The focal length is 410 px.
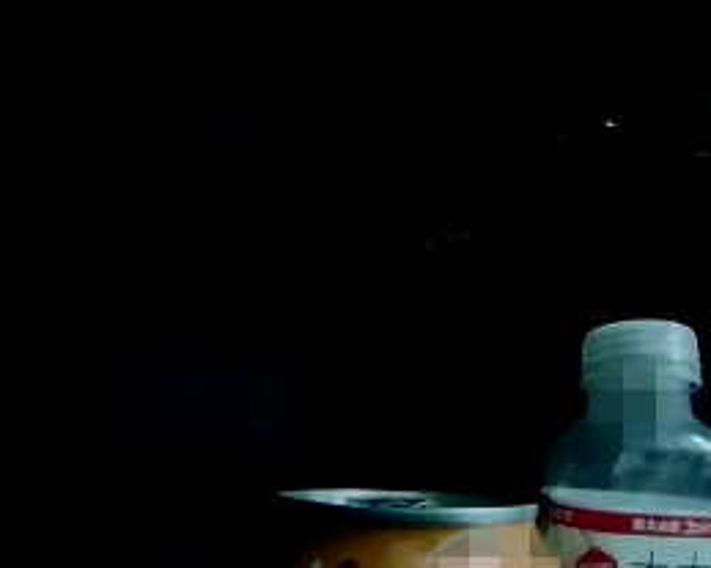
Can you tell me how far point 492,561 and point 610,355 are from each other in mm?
81

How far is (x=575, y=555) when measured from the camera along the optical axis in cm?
8.7

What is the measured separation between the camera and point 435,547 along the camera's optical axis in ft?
0.232

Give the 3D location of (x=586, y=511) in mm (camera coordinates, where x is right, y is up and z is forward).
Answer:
(64, -59, 92)

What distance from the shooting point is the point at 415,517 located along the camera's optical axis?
0.074 m

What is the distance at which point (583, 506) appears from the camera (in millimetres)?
94

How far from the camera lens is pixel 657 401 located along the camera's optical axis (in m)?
0.104

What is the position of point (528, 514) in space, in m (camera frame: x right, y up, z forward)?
(0.040, -0.051, 0.079)

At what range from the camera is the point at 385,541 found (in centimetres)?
7.3

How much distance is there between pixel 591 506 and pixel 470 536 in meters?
0.047

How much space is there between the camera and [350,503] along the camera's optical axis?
8.4cm

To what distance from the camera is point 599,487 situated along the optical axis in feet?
0.311

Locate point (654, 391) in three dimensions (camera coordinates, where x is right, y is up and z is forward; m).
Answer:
(0.091, -0.027, 0.106)

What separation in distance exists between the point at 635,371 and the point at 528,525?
65 mm

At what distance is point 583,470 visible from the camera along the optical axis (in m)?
0.102
